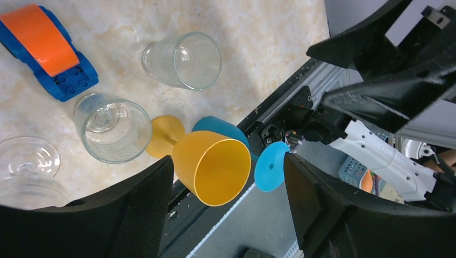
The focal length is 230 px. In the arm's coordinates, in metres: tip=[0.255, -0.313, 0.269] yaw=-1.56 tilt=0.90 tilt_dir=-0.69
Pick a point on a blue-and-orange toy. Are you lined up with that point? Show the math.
Blue-and-orange toy: at (35, 38)
Where the gripper would land if lowered vertically: (151, 124)
Error right in the picture ≈ -0.088 m
Error up in the picture ≈ 0.084 m
Picture right, in the arm's axes = (cos(yaw), sin(yaw)) = (cos(-1.56), sin(-1.56)) = (0.011, -1.000)
Picture up, in the arm's axes = (-sin(yaw), cos(yaw)) = (1.000, 0.011)
Move = error right * picture right + error up * picture up = -0.088 * (0.011, -1.000) + 0.084 * (1.000, 0.011) = (0.083, 0.089) m
Goal = tip + move = (0.255, -0.313) + (0.083, 0.089) = (0.338, -0.224) m
Distance to move = sqrt(0.083^2 + 0.089^2) = 0.122 m
Lined up (within 0.02 m)? 0.122 >= 0.02, so no
